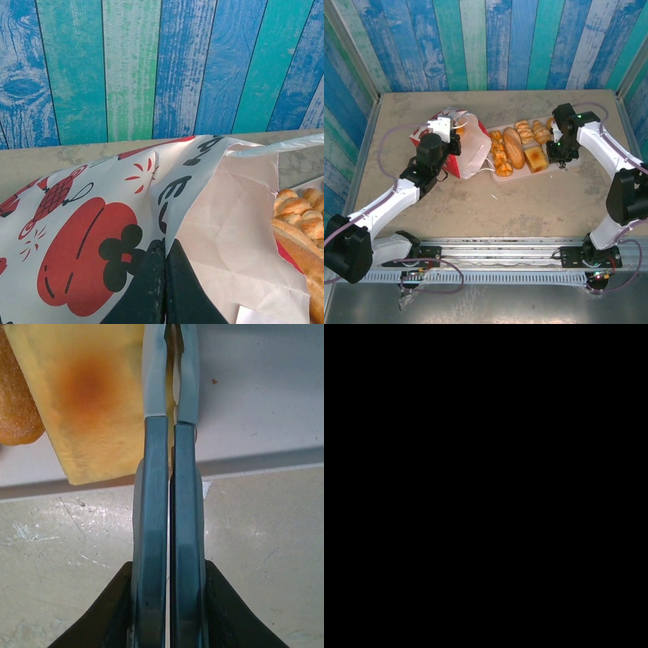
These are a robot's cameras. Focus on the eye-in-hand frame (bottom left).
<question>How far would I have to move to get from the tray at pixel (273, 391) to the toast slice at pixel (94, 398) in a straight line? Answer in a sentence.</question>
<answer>Measured point to point, the tray at pixel (273, 391) and the toast slice at pixel (94, 398) are 10.8 centimeters apart.</answer>
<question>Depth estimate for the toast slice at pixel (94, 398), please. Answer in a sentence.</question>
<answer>The toast slice at pixel (94, 398) lies at roughly 13.1 centimeters from the camera.</answer>
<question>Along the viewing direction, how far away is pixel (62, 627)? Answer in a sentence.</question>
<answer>The estimated depth of pixel (62, 627) from the camera is 27.0 centimeters.</answer>
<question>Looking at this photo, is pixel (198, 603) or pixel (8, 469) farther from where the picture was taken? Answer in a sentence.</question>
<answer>Of pixel (198, 603) and pixel (8, 469), the one with the larger depth is pixel (8, 469).</answer>
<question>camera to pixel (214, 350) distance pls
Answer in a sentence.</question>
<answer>Measured from the camera, pixel (214, 350) is 15.8 centimeters away.</answer>
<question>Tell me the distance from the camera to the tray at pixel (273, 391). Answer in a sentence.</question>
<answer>Looking through the camera, the tray at pixel (273, 391) is about 16.2 centimeters away.</answer>
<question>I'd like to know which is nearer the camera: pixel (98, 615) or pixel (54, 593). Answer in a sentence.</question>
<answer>Looking at pixel (98, 615) and pixel (54, 593), the camera sits closer to pixel (98, 615).</answer>
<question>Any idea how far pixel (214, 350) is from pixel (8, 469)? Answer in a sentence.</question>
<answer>The estimated distance from pixel (8, 469) to pixel (214, 350) is 17.5 centimeters.</answer>
